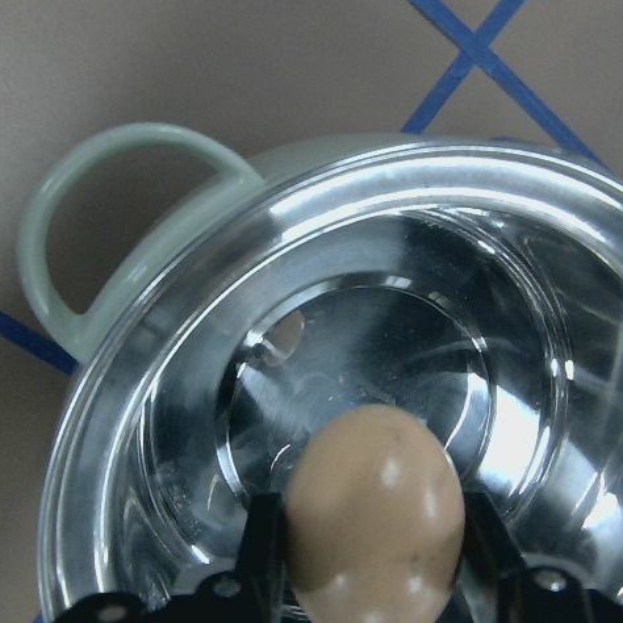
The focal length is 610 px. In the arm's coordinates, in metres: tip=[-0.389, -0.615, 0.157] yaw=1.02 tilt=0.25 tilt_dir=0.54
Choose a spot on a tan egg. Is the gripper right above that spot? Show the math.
Tan egg: at (376, 511)
Where the gripper would land: (367, 527)
Error right in the image ≈ -0.005 m
Error up in the image ≈ 0.019 m
Image right, in the arm's axes = (cos(yaw), sin(yaw)) = (cos(1.02), sin(1.02)) = (0.523, 0.852)
Image up, in the arm's axes = (-sin(yaw), cos(yaw)) = (-0.852, 0.523)
Move = error right * image right + error up * image up = -0.005 * (0.523, 0.852) + 0.019 * (-0.852, 0.523) = (-0.019, 0.006) m
Target = tip + move = (-0.389, -0.615) + (-0.019, 0.006) = (-0.408, -0.609) m
Length of the move = sqrt((-0.019)^2 + 0.006^2) = 0.01992 m
Lined up (within 0.02 m)? 0.01992 < 0.02, so yes
